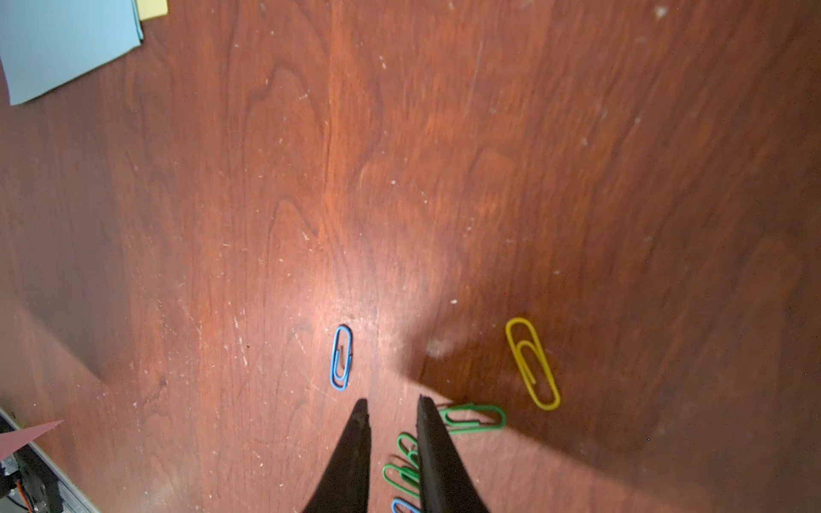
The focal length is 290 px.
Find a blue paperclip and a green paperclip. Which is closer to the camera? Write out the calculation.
Blue paperclip: at (338, 378), depth: about 12.0 cm
Green paperclip: at (466, 426), depth: about 9.9 cm
Compare the depths: 9.9 < 12.0
Answer: green paperclip
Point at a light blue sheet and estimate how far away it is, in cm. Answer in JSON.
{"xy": [61, 38], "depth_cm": 15.0}
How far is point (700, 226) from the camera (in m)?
0.065
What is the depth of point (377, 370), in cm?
11.0
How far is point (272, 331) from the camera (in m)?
0.130
